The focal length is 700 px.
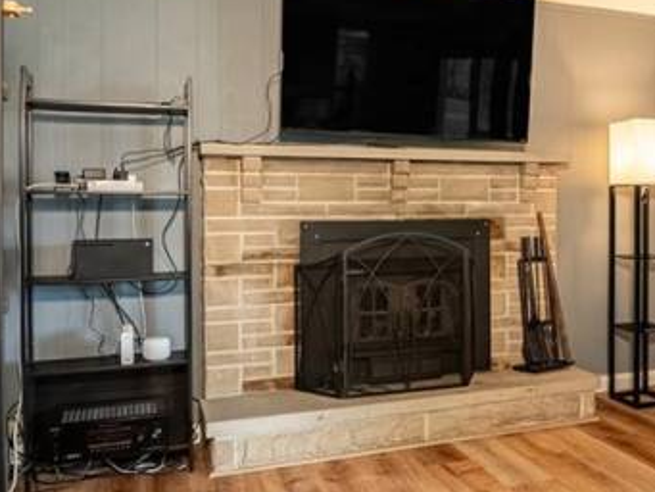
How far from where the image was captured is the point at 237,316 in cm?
350

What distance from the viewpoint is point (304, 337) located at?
350 cm

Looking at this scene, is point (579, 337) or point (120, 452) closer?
point (120, 452)

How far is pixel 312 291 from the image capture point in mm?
3501

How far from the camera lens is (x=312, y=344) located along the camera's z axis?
11.5 feet

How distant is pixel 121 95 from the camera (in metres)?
3.47

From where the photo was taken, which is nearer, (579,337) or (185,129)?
(185,129)

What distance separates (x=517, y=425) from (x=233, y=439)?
1363mm

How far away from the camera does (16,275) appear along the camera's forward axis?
133 inches

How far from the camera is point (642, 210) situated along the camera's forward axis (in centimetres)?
385

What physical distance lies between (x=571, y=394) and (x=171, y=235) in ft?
7.00

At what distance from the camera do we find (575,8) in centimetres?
392

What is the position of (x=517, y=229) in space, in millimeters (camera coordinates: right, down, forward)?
(1073, -94, 3811)

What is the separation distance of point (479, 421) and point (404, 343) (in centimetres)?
53

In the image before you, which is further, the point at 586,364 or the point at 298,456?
the point at 586,364

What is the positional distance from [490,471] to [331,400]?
804 millimetres

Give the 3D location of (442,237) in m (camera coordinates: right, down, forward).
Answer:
(0.61, -0.05, 3.58)

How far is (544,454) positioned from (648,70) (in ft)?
8.08

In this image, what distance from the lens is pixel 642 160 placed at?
3579mm

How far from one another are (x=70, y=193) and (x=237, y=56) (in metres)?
1.03

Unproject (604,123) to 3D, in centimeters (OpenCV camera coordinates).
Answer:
(169, -74, 402)
